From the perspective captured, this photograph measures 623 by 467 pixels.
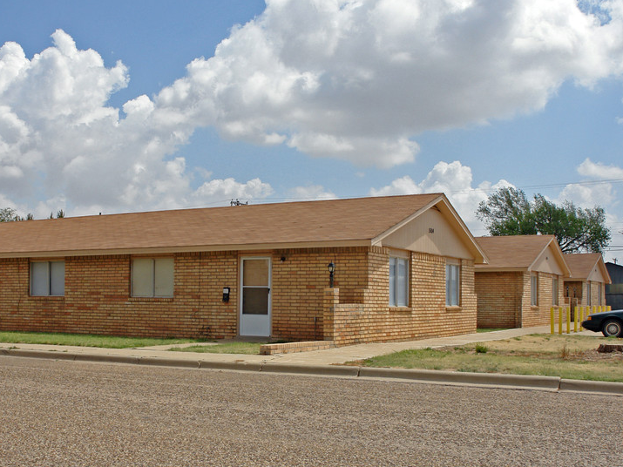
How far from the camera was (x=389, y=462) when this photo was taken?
614 centimetres

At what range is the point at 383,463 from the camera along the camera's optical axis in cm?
607

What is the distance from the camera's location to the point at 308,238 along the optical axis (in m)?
18.5

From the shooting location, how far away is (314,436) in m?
7.18

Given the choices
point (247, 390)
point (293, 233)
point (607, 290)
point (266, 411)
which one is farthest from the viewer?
point (607, 290)

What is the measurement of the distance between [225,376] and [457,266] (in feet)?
46.6

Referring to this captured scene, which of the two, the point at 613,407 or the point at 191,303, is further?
the point at 191,303

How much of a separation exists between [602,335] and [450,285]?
5542mm

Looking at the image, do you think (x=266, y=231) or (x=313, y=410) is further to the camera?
(x=266, y=231)

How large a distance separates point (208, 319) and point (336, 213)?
4864 mm

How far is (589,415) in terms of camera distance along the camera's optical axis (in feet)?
28.9

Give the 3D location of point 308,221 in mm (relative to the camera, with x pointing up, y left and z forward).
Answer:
(316, 86, 20814)

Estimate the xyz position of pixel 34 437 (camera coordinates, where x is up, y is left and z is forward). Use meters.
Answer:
(-1.87, 2.54, 6.71)

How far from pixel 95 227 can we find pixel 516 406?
18.7 metres

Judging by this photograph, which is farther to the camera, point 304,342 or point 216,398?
point 304,342

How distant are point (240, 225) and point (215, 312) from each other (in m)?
3.08

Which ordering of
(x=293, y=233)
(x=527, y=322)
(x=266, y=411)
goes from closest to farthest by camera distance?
(x=266, y=411) < (x=293, y=233) < (x=527, y=322)

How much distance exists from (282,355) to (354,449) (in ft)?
27.1

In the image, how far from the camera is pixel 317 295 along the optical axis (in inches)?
731

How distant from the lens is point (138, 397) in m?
9.42

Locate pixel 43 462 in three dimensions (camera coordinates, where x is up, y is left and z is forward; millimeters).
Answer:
(-1811, 2123, 5791)

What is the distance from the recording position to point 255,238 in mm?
19301

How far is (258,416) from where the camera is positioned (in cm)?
817
